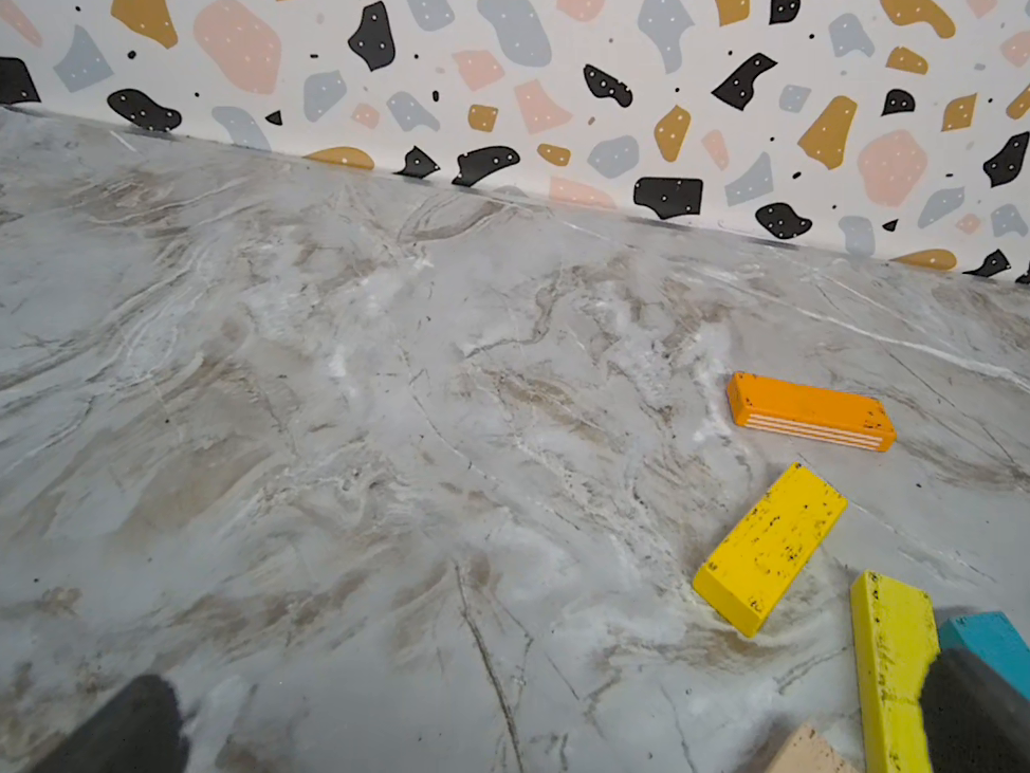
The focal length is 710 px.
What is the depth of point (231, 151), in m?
0.489
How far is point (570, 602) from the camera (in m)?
0.285
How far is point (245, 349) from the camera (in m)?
0.353
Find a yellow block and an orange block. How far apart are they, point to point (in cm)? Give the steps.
Yellow block: at (752, 569), depth ≈ 29.6 cm
Orange block: at (773, 405), depth ≈ 38.0 cm
Gap in the image plane ≈ 6.4 cm
Depth gap = 38.0 - 29.6 = 8.4 cm
Straight-line distance = √(gap in the image plane² + depth gap²) = √(6.4² + 8.4²) = 10.6 cm
